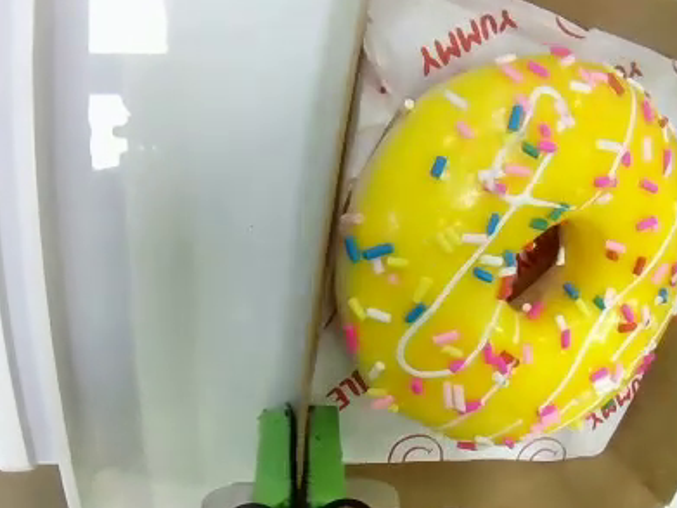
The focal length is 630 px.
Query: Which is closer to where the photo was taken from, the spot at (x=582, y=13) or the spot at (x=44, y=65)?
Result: Between the spot at (x=582, y=13) and the spot at (x=44, y=65), the one that comes first in depth is the spot at (x=44, y=65).
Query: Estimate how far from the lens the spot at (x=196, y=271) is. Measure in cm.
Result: The camera is separated from the spot at (x=196, y=271) by 14.1 cm.
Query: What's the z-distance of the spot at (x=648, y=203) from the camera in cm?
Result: In camera coordinates, the spot at (x=648, y=203) has a depth of 12.5 cm.
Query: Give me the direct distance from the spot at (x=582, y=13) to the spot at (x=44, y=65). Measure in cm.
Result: The distance from the spot at (x=582, y=13) to the spot at (x=44, y=65) is 12.4 cm.
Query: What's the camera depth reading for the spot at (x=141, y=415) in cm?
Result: The range from the camera to the spot at (x=141, y=415) is 14.6 cm.
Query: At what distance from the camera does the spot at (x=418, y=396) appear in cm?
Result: The distance from the camera to the spot at (x=418, y=396) is 13.1 cm.
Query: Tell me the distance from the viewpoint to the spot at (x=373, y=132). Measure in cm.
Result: The depth at the spot at (x=373, y=132) is 13.5 cm.
